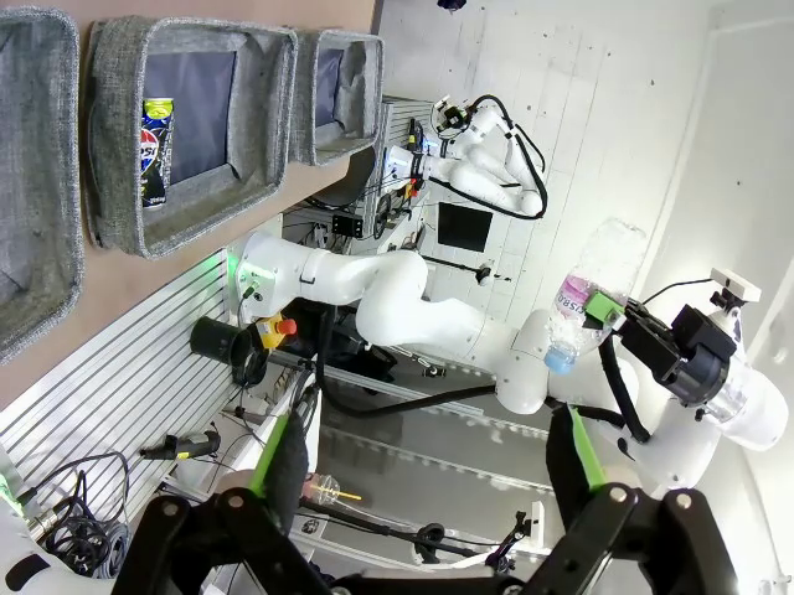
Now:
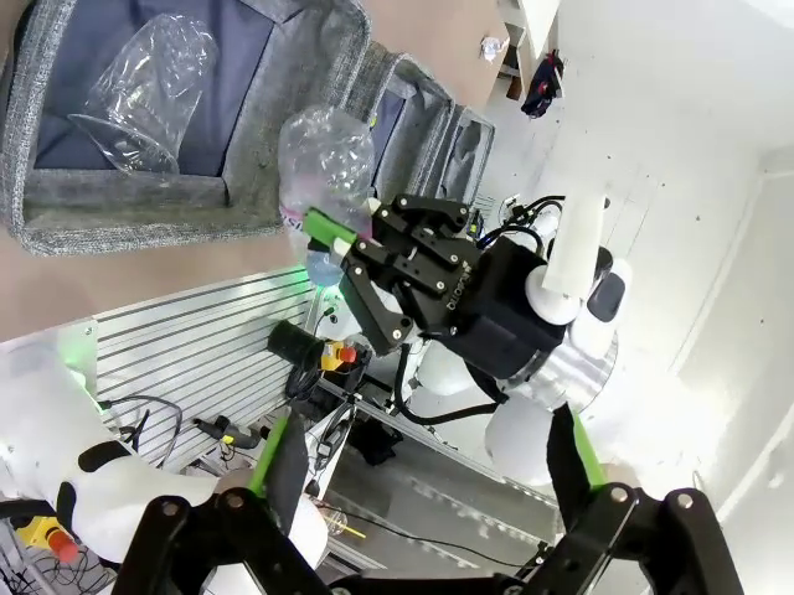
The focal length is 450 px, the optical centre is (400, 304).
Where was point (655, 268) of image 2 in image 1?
[616, 140]
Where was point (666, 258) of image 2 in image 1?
[626, 128]
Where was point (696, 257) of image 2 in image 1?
[658, 122]
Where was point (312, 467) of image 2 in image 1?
hidden
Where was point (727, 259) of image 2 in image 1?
[691, 121]
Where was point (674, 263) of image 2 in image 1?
[635, 132]
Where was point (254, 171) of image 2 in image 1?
[33, 242]
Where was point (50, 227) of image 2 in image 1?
out of view
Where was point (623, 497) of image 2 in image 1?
on the gripper
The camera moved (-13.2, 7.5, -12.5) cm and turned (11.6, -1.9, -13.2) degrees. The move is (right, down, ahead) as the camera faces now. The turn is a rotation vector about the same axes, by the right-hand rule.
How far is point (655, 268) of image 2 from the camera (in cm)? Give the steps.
Same point in image 1: (616, 140)
Lens distortion: too large to triangulate
Depth by eye ≈ 320.6 cm
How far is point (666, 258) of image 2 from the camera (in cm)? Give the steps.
Same point in image 1: (626, 128)
Lens distortion: too large to triangulate
Depth by eye ≈ 315.7 cm
